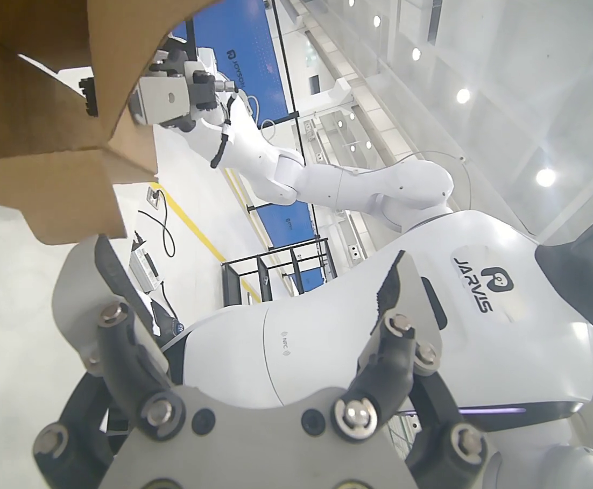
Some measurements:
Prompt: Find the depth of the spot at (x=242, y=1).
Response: 2.09 m.

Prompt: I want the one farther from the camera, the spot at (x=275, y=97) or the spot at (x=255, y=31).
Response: The spot at (x=275, y=97).

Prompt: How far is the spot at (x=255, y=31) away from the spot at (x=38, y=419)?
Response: 3.01 m.

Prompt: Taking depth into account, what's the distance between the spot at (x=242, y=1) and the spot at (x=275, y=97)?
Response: 0.91 m.

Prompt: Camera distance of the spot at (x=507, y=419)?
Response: 0.31 m.

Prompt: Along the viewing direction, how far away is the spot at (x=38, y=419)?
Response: 0.22 m.

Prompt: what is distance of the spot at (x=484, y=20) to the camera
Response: 3.23 m.

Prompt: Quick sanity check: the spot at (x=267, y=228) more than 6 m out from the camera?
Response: Nope.

